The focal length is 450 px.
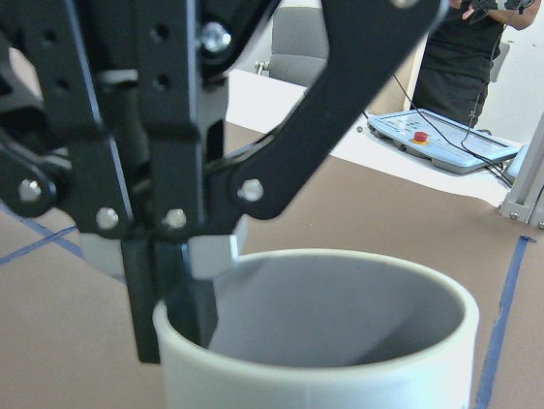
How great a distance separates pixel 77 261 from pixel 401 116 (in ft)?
3.036

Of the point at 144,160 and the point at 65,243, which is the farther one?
the point at 65,243

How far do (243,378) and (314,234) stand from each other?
1.364 ft

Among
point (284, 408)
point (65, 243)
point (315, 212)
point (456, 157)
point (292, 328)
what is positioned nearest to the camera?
point (284, 408)

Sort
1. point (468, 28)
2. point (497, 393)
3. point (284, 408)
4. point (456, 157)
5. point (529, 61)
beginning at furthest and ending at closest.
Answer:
point (529, 61)
point (468, 28)
point (456, 157)
point (497, 393)
point (284, 408)

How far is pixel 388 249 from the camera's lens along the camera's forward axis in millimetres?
491

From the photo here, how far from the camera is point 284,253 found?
0.508ft

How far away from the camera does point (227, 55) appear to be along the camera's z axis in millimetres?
89

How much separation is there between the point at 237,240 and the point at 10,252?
401 mm

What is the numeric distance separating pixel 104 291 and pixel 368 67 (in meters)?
0.365

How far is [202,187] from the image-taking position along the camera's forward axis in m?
0.098

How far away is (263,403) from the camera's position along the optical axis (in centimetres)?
9.0

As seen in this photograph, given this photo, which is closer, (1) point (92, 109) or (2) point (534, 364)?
(1) point (92, 109)

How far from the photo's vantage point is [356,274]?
155mm

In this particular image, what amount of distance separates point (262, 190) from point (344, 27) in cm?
3.5

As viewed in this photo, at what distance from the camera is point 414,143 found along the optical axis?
988 mm

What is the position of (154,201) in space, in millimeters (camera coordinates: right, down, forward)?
(-26, -1, 100)

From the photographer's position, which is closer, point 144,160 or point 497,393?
point 144,160

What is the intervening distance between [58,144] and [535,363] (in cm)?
39.4

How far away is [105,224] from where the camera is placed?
0.344ft

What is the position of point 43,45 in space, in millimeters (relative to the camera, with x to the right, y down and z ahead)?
(-46, -32, 89)

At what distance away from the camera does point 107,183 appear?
0.101 meters

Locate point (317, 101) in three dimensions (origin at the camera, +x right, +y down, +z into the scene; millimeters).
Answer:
(9, -19, 83)
